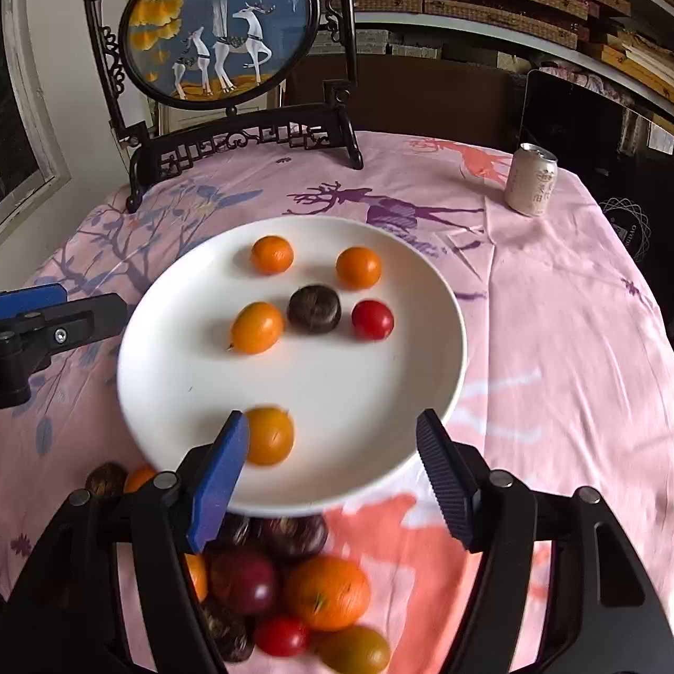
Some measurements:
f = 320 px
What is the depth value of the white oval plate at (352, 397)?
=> About 21.4 centimetres
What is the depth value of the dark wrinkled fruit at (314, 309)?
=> About 23.2 centimetres
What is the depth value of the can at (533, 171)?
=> About 30.9 centimetres
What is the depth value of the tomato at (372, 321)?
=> About 22.4 centimetres
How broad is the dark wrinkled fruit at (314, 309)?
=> About 3.9 centimetres
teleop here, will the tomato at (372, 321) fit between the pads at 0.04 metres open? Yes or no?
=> Yes
